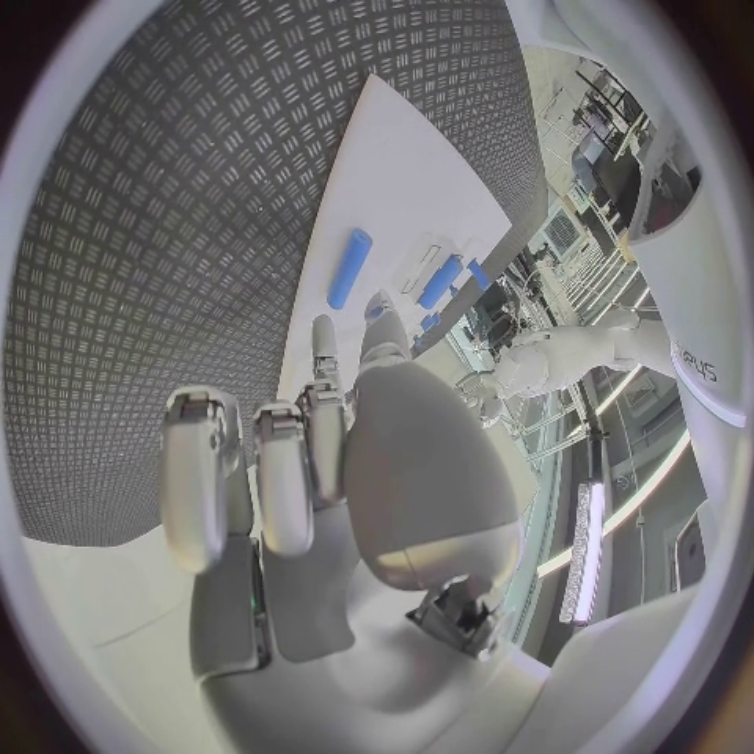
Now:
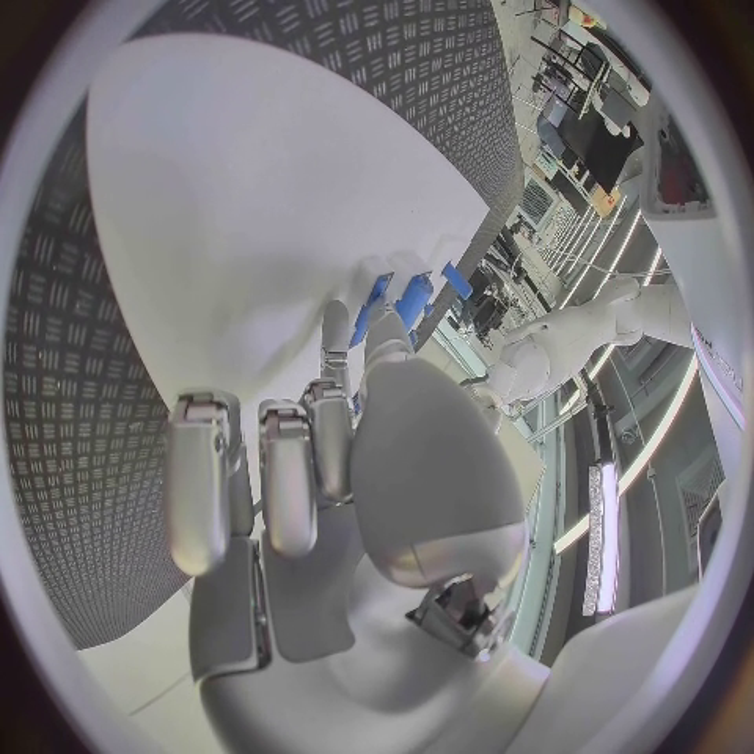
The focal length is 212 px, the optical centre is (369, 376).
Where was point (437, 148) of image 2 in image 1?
[476, 174]
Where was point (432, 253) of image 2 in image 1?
[464, 245]
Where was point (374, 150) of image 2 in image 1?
[444, 170]
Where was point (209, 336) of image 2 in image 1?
[344, 237]
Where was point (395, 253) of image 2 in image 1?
[440, 236]
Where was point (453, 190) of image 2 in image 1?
[483, 203]
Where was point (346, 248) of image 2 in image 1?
[417, 221]
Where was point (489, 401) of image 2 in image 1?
[494, 388]
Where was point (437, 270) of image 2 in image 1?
[466, 260]
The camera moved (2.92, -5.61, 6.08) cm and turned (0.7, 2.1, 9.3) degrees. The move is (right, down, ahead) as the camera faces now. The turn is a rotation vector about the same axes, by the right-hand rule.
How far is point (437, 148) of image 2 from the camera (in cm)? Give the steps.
In image 1: (476, 174)
Lens distortion: too large to triangulate
Depth ≈ 9.3 cm
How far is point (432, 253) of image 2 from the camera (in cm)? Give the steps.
In image 1: (464, 245)
Lens distortion: too large to triangulate
Depth ≈ 19.3 cm
